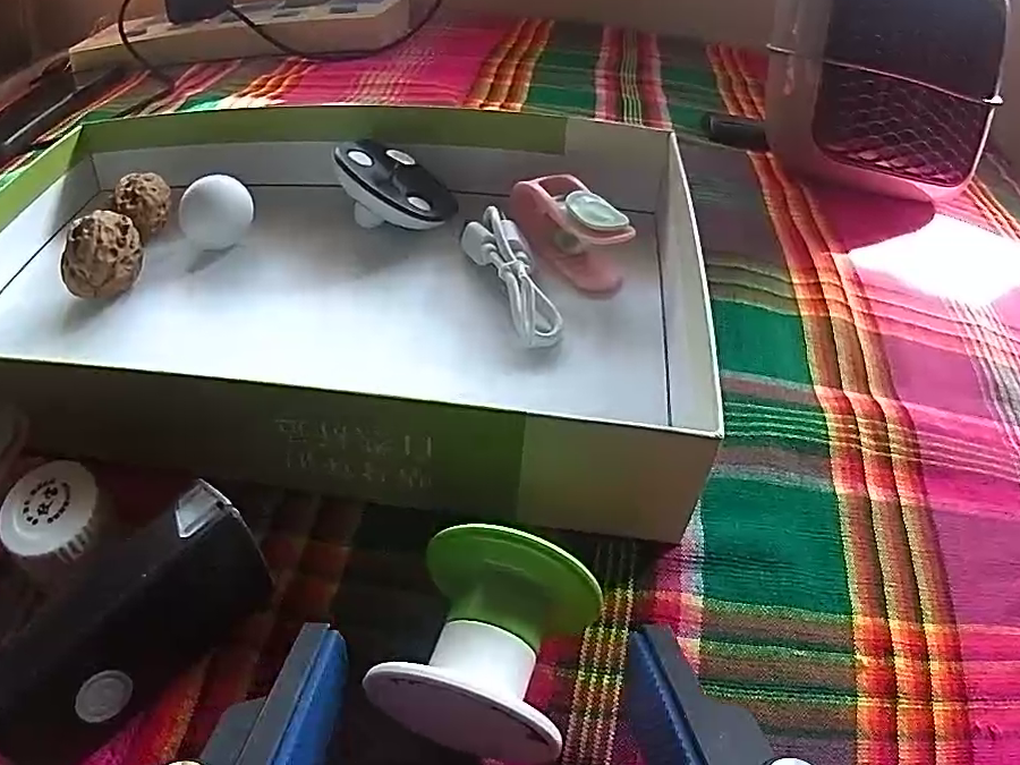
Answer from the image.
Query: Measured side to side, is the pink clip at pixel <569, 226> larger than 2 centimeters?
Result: Yep
